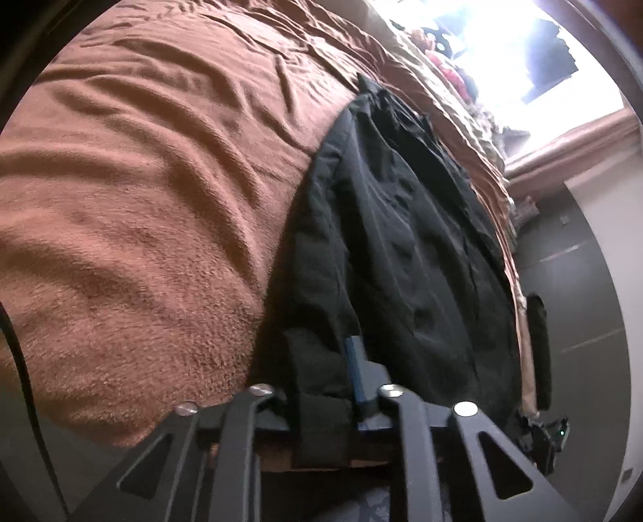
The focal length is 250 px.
For this photo, is the large black garment located at (x=402, y=249) or the brown fleece blanket located at (x=140, y=209) closer to the camera?
(A) the brown fleece blanket
(B) the large black garment
=> (A) the brown fleece blanket
Give me the range from the camera to pixel (x=187, y=257).
(A) 179 mm
(B) 97 mm
=> (B) 97 mm
How far is pixel (x=294, y=94) located from the large black garment located at (x=402, y=249)?
(A) 32 mm
(B) 104 mm
(C) 58 mm
(D) 188 mm
=> (D) 188 mm
Need the closer of pixel (x=117, y=282) and pixel (x=452, y=468) to the camera.
(A) pixel (x=117, y=282)
(B) pixel (x=452, y=468)
=> (B) pixel (x=452, y=468)
Please compute the straight-line distance between pixel (x=285, y=87) and the brown fleece blanket located at (x=140, y=209).
(A) 200 mm
(B) 350 mm
=> (A) 200 mm
